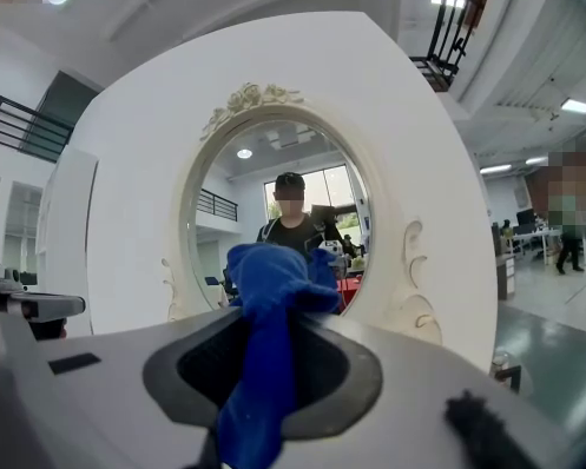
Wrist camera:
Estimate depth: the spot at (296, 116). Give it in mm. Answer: Approx. 387 millimeters.
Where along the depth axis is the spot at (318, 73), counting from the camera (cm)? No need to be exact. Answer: Approx. 37 centimeters.
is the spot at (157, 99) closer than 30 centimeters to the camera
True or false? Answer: False.
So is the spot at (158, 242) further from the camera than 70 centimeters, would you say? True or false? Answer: False.
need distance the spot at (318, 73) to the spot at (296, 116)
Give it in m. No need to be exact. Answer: Approx. 0.15 meters.
